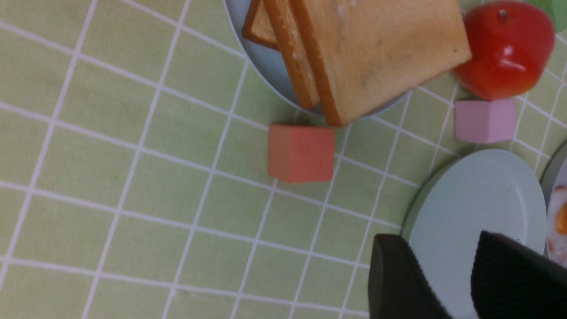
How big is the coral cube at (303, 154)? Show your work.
Actual size: about 4.5 cm
Edges: (268, 153), (333, 155)
Size in pixels = sqrt((333 - 268)^2 + (155 - 153)^2) = 65 px
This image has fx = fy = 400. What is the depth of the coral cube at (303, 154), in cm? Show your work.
Distance from the camera = focal length * actual size / size in pixels = 400 * 4.5 / 65 = 27.7 cm
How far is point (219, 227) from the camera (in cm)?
27.3
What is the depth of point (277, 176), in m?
0.269
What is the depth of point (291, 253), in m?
0.302
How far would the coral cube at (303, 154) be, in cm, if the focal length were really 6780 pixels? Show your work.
Distance from the camera = focal length * actual size / size in pixels = 6780 * 4.5 / 65 = 469.4 cm
